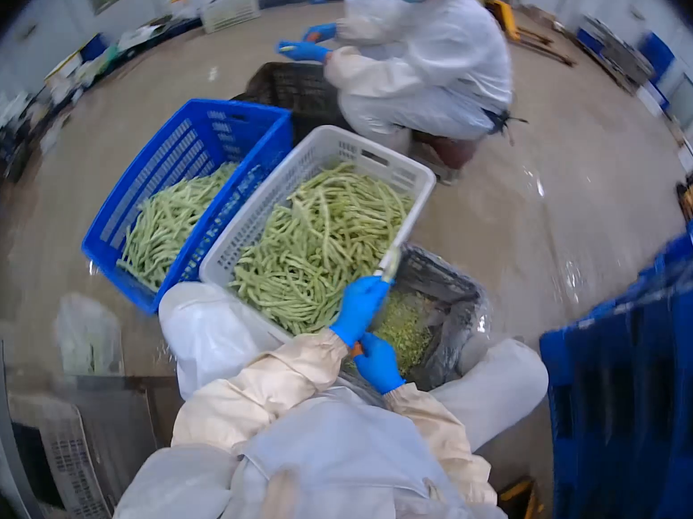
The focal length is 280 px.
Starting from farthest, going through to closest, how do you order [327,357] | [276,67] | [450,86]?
[276,67] > [450,86] > [327,357]

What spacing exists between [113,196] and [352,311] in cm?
81.1

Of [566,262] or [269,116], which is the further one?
[566,262]

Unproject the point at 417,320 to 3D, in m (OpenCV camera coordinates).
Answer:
(0.219, 0.186, 0.809)

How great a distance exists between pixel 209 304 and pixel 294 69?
95.5cm

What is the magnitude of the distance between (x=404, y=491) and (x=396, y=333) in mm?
604

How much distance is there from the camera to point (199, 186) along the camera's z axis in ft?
2.81

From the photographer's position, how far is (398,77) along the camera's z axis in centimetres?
55.6

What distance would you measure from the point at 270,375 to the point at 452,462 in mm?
297

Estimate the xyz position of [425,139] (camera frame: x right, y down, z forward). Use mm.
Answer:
(269, -416, 857)

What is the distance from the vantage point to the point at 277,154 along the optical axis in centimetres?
71.3

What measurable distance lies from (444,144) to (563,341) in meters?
0.74

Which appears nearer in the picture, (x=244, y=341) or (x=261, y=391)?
(x=261, y=391)

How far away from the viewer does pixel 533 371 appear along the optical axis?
0.38 meters

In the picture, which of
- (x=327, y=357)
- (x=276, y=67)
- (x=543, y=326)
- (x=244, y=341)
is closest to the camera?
(x=327, y=357)

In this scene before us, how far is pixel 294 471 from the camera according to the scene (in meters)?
0.18

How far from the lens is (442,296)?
76.6 centimetres

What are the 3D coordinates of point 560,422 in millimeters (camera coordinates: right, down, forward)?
(726, 539, 593)

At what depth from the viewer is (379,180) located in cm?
79.5

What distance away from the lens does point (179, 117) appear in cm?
71.9

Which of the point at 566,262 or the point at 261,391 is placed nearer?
the point at 261,391

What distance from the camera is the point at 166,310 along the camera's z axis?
42.5cm

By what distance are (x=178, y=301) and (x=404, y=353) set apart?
607 millimetres
